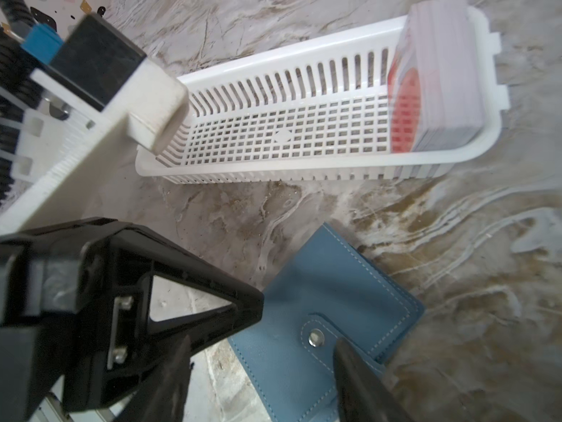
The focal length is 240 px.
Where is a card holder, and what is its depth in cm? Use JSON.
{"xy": [325, 284], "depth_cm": 15.6}
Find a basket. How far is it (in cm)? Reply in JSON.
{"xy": [258, 75], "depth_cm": 21.7}
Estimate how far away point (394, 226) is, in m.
0.165
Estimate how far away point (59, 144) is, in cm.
10.3
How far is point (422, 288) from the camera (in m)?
0.148
